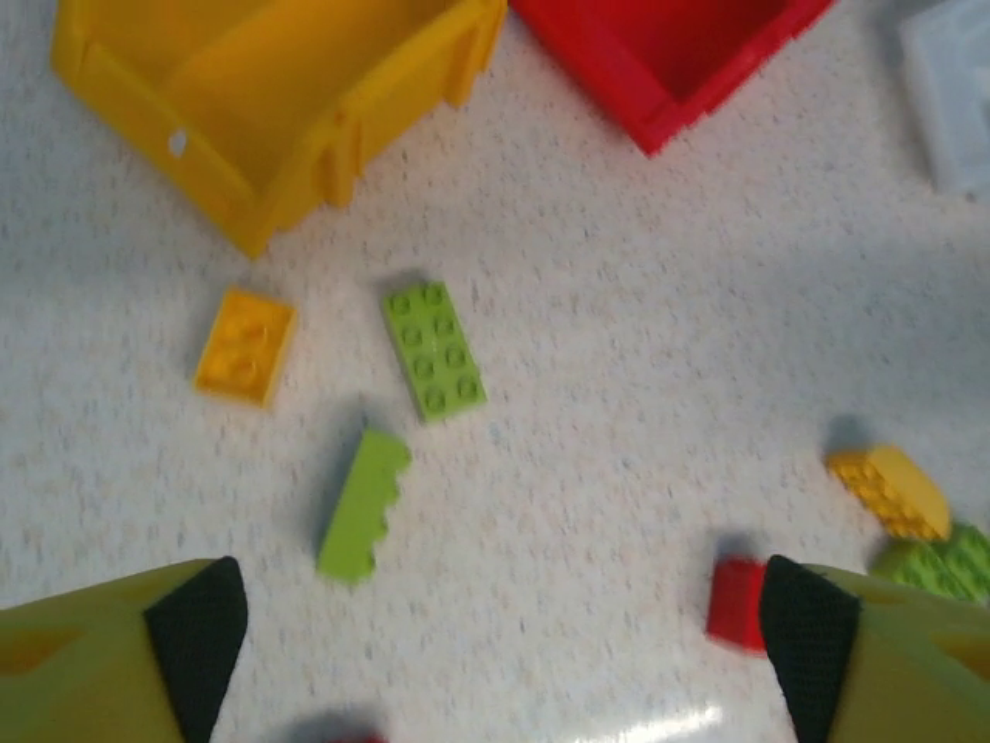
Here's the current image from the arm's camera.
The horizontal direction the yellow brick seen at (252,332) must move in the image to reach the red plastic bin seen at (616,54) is right.
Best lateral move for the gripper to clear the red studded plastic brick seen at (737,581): left.
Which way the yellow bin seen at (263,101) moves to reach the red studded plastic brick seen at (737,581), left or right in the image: right.
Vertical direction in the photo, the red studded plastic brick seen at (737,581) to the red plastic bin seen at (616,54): up.
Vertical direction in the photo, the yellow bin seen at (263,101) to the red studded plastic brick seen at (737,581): down.
